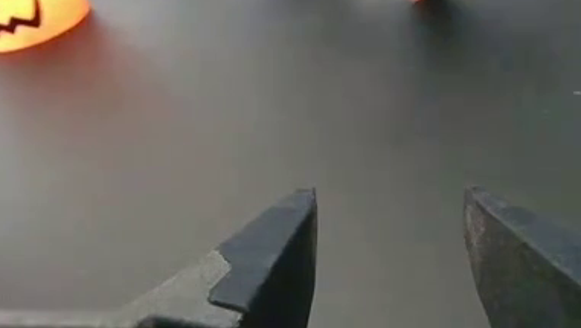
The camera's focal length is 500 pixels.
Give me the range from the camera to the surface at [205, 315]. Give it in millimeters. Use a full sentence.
In this image, the depth of the surface at [205, 315] is roughly 59 mm.

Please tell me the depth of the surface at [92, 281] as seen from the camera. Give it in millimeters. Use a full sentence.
In this image, the depth of the surface at [92, 281] is roughly 253 mm.

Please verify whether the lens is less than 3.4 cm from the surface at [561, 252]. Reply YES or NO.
NO

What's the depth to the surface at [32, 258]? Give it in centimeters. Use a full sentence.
The surface at [32, 258] appears at a camera distance of 27.5 cm.

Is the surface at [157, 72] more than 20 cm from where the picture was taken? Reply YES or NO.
YES

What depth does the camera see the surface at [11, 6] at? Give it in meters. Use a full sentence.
The depth of the surface at [11, 6] is 0.464 m.

